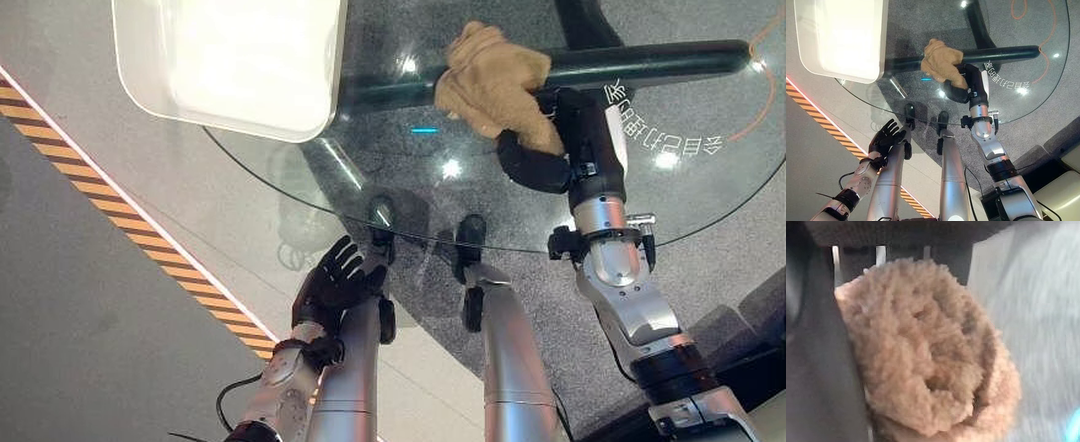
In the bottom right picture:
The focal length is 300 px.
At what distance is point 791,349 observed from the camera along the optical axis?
2.21 inches

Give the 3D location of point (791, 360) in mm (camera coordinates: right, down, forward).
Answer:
(-29, 6, 57)

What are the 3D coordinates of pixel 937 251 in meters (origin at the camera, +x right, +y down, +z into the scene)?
(0.001, -0.027, 0.100)

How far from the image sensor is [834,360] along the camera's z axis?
0.220ft

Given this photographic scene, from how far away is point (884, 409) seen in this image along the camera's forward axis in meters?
0.08

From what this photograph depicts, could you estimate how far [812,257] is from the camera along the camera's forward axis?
59mm

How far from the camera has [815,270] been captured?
59 millimetres

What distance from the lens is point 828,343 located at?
0.211 ft

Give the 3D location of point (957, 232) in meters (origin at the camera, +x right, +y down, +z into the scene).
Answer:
(0.006, -0.025, 0.078)

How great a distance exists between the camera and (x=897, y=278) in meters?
0.09

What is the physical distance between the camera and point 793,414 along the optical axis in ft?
0.21

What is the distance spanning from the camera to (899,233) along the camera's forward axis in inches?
3.01
